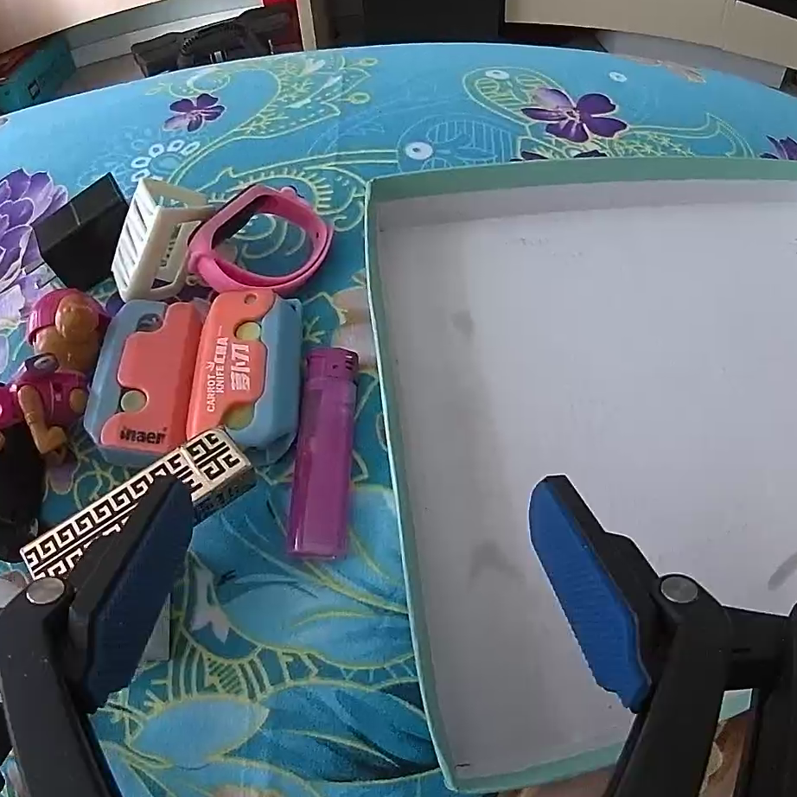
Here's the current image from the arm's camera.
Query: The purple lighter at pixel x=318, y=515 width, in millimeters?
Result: 19 mm
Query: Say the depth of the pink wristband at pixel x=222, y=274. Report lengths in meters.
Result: 0.209 m
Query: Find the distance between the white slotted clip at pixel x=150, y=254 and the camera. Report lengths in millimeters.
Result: 206 mm
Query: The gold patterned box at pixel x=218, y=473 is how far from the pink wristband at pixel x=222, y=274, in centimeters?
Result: 8.8 cm
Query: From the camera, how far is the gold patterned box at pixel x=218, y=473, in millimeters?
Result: 153 mm
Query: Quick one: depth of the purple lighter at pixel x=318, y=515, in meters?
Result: 0.170 m
